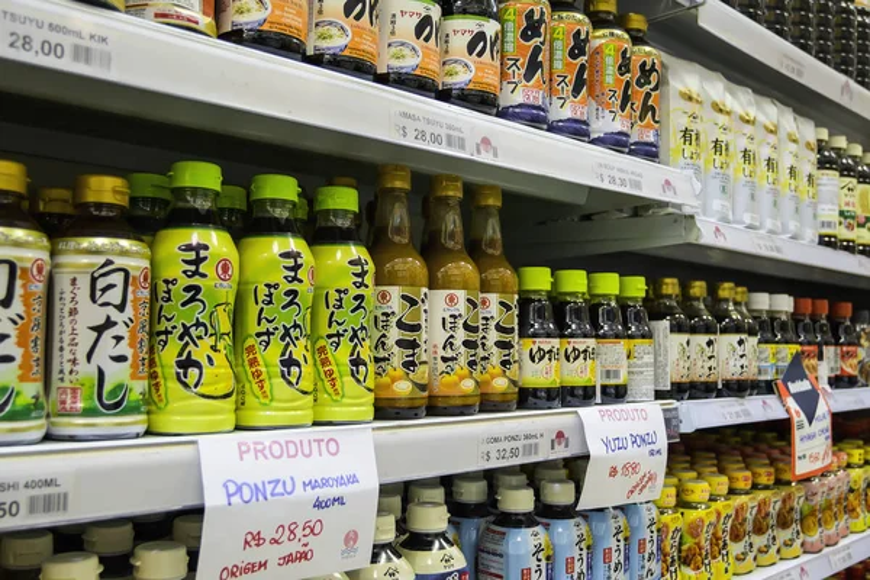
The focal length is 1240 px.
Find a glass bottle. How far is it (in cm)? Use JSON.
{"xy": [399, 305], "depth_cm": 108.7}
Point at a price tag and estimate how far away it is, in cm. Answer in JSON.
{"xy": [622, 454], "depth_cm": 123.8}
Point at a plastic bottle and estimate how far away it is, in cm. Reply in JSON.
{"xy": [192, 309], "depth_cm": 94.3}
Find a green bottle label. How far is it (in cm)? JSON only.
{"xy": [274, 332], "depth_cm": 97.9}
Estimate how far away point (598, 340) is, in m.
1.302
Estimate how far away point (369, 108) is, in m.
1.002
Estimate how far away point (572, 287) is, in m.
1.272
